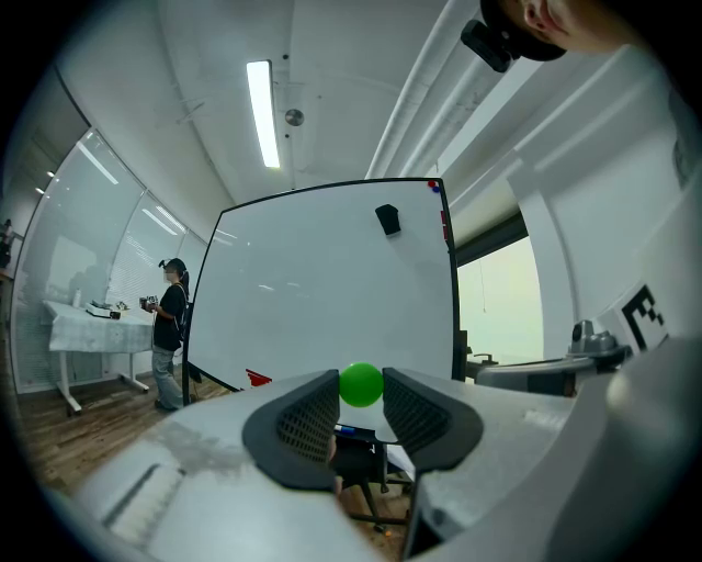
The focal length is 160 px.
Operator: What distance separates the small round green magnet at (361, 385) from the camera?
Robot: 99 mm.
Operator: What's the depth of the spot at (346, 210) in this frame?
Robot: 583 mm.
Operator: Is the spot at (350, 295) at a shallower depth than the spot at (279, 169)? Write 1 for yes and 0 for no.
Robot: 1
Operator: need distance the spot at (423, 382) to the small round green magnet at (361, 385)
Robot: 44 mm.
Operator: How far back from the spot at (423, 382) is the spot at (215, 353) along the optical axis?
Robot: 486 mm.
